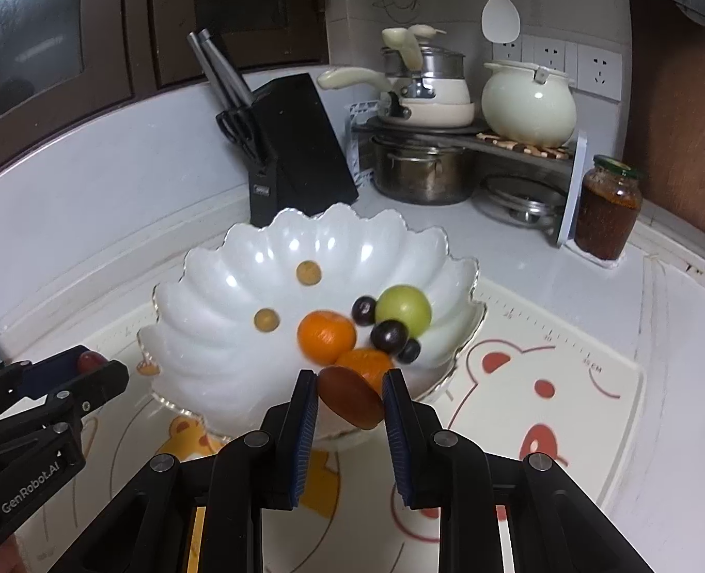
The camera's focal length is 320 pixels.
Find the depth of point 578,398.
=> approx. 0.212 metres
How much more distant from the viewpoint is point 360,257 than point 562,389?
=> approx. 0.128 metres
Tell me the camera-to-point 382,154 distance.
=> approx. 0.519 metres
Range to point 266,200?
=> approx. 0.441 metres
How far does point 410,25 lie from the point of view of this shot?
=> approx. 0.461 metres
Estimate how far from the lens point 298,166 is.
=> approx. 0.423 metres
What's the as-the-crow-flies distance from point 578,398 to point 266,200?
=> approx. 0.451 metres
